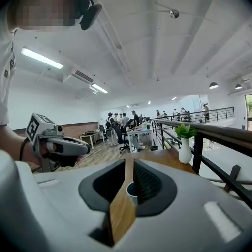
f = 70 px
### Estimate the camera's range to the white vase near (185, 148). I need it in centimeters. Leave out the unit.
44.5

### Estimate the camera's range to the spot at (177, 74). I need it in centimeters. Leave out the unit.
351.1

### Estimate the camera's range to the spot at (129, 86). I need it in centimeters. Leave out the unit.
459.9

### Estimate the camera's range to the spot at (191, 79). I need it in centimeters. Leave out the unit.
329.8

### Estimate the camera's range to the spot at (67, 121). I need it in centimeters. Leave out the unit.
316.6

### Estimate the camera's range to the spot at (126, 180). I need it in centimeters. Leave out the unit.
45.4

